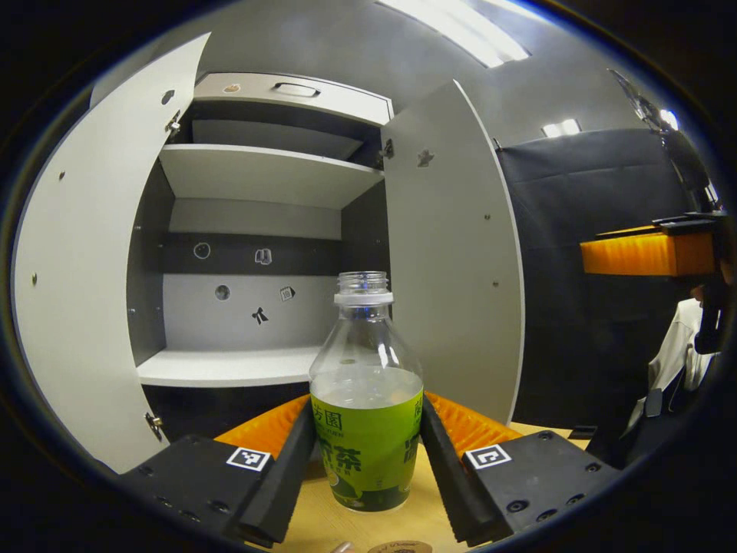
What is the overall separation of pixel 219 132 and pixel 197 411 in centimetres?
84.6

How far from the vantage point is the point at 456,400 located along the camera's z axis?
1.047 ft

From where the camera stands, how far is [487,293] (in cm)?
29.5

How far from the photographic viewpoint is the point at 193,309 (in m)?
0.499

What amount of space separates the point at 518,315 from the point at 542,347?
86.2cm

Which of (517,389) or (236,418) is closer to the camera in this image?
(517,389)

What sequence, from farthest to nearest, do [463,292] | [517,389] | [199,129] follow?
1. [199,129]
2. [463,292]
3. [517,389]

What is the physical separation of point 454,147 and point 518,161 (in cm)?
97.8

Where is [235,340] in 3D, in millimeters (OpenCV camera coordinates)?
(-341, 186, 545)

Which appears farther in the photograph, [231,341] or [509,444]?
[231,341]

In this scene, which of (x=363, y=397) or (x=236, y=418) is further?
(x=236, y=418)

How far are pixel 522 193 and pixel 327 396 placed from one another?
1.247m

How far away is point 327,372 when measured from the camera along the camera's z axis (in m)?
0.108

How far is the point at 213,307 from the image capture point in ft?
1.731

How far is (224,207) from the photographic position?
0.565 m

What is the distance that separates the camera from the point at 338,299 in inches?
4.57

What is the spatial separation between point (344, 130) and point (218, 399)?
863 mm

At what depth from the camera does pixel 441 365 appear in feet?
1.160

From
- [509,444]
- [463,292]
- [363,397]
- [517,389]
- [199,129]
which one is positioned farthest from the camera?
[199,129]

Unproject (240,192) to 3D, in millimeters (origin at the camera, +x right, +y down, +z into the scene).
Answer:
(-334, -251, 547)

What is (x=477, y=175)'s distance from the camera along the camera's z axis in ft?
1.000

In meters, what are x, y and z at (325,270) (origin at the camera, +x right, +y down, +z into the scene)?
(-0.121, -0.019, 0.690)

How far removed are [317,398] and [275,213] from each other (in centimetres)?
64.2
